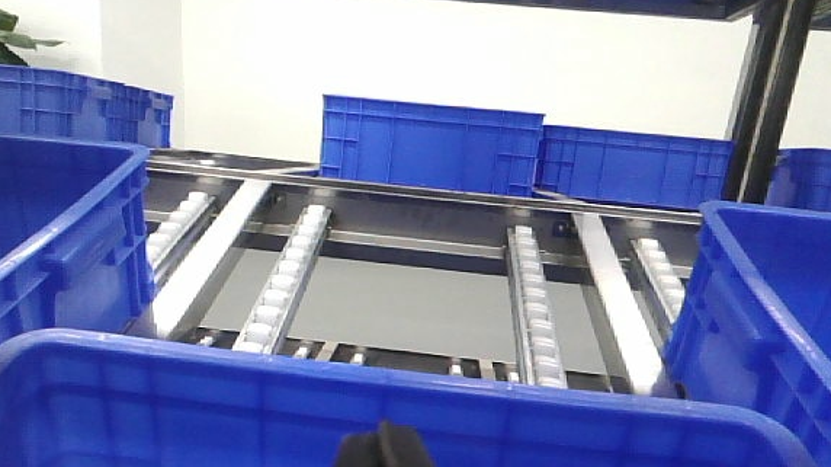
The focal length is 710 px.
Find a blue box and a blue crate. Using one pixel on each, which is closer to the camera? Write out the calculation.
Blue box: pixel (589, 163), depth ≈ 149.3 cm
Blue crate: pixel (375, 141), depth ≈ 125.6 cm
Comparison: 125.6 < 149.3
Closer to the camera: blue crate
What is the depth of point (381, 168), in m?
1.267
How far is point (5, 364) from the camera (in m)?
0.377
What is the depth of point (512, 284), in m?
0.826
